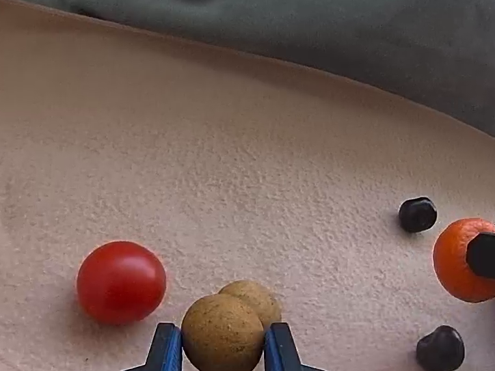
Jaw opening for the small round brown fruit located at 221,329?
26 millimetres.
